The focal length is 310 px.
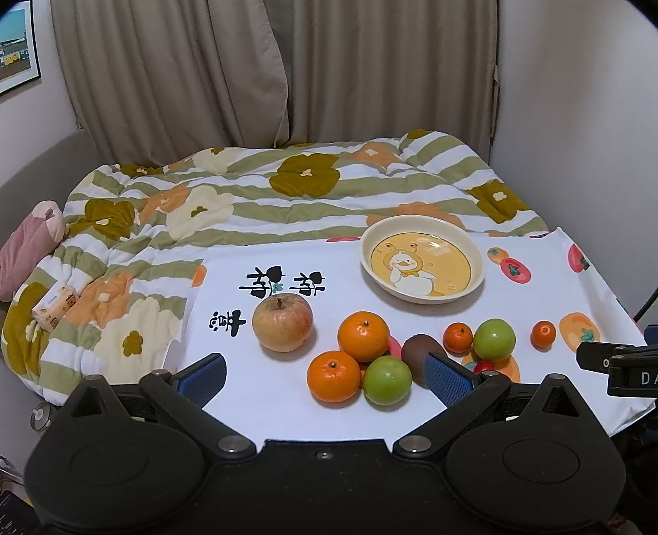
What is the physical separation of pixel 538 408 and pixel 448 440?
0.032 m

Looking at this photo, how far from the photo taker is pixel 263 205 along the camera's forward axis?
958mm

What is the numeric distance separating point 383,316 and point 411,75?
51.37 inches

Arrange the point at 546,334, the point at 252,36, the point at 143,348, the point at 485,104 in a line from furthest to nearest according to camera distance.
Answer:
the point at 485,104 > the point at 252,36 > the point at 143,348 > the point at 546,334

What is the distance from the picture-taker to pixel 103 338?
63.0cm

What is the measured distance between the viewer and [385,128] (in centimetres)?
135.7

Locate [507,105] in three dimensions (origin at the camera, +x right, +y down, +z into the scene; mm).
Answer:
(870, -856, 1080)

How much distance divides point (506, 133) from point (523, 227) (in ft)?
2.451

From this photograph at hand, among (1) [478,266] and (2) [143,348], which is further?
(2) [143,348]

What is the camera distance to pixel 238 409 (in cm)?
32.5

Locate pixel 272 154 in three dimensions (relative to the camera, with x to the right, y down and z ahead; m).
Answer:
(-0.212, -0.540, 1.173)

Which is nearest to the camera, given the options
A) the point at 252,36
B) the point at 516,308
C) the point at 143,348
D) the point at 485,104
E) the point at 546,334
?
the point at 546,334

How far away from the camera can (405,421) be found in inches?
11.98

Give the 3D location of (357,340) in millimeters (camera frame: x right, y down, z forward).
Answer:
(37, 61, 338)

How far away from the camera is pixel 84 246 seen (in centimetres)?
80.2

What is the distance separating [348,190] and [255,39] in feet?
2.444

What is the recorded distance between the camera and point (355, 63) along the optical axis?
1126mm

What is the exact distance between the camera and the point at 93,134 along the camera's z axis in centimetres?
116.3

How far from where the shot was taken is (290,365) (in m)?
0.366

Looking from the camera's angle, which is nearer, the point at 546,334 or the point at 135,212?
the point at 546,334

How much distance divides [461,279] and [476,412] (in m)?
0.409

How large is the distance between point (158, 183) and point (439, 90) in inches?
55.35
